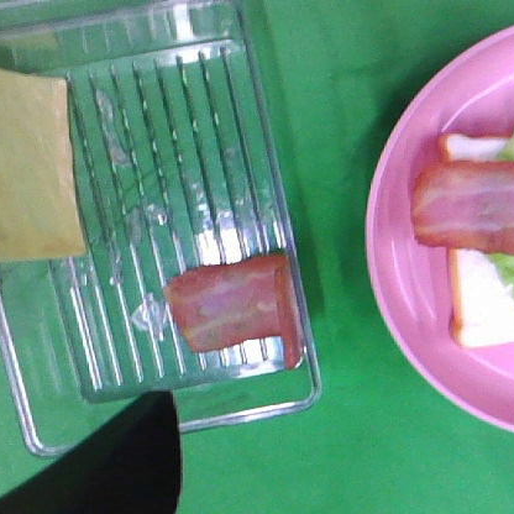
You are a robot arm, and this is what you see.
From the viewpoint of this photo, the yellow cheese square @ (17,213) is 27.6 centimetres away.
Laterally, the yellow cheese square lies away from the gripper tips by 14.6 centimetres left.
